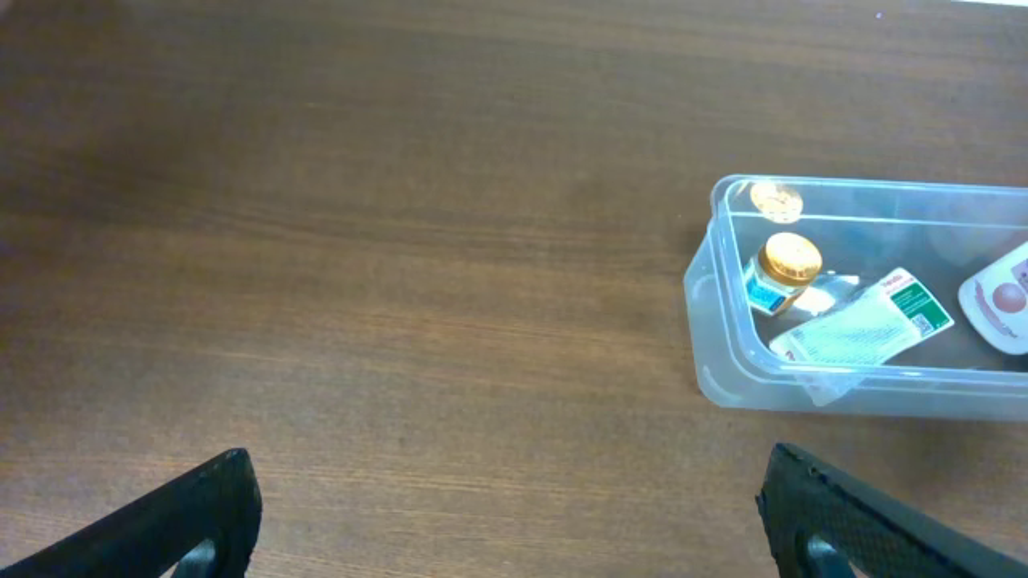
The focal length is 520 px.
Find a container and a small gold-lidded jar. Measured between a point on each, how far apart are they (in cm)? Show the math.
Container: pixel (937, 230), depth ≈ 36.1 cm
Small gold-lidded jar: pixel (783, 267), depth ≈ 35.5 cm
Difference in the image plane ≈ 11.5 cm
Depth difference = 36.1 - 35.5 = 0.6 cm
Total distance = √(difference in the image plane² + depth difference²) = √(11.5² + 0.6²) = 11.5 cm
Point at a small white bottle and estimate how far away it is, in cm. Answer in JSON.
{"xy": [993, 291], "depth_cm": 37.1}
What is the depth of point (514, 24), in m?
0.556
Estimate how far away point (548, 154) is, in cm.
46.6
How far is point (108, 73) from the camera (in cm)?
49.1
